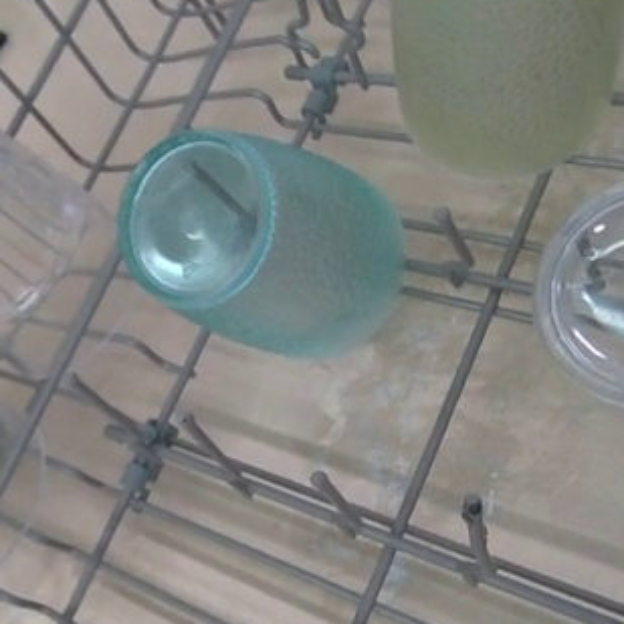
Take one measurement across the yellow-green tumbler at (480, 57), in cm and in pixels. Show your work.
Actual span ≈ 7.2 cm
Opposite edges: (394, 57), (618, 57)
Span in pixels = 618 - 394 = 224 px
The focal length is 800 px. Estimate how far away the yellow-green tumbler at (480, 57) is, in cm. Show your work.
Distance from the camera = focal length × actual span / span in pixels = 800 × 7.2 / 224 = 25.7 cm
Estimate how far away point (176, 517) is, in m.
0.331
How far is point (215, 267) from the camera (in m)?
0.236
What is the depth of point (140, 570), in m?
0.348
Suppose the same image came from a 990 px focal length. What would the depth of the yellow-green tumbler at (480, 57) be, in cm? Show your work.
Distance from the camera = focal length × actual span / span in pixels = 990 × 7.2 / 224 = 31.8 cm
